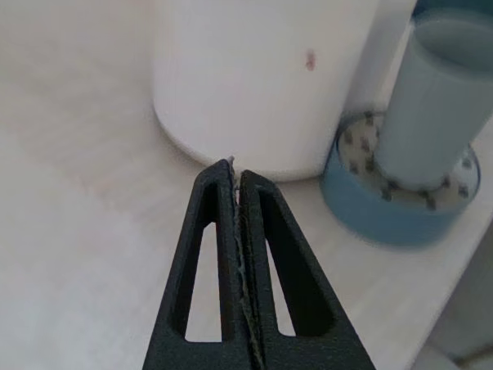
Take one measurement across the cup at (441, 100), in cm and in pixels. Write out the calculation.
True span ≈ 6.4 cm
Opposite edges: (395, 84), (489, 117)
Span in the image = √((489 - 395)² + (117 - 84)²) = 100 px
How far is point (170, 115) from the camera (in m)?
0.470
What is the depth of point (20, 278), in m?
0.407
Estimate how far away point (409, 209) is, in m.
0.404
